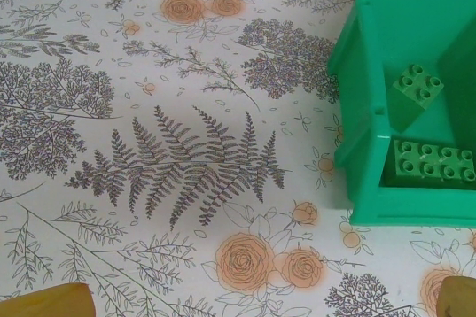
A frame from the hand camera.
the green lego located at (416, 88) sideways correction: right: 4.7 inches
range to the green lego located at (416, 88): 10.4 inches
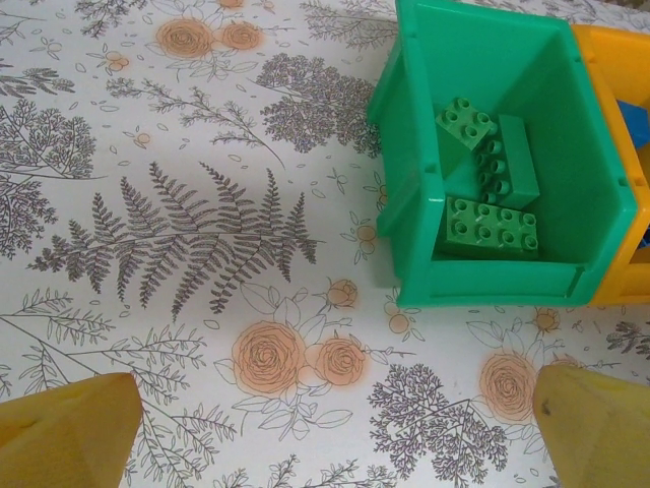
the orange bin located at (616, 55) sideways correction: right: 7.9 inches
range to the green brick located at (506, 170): 10.4 inches
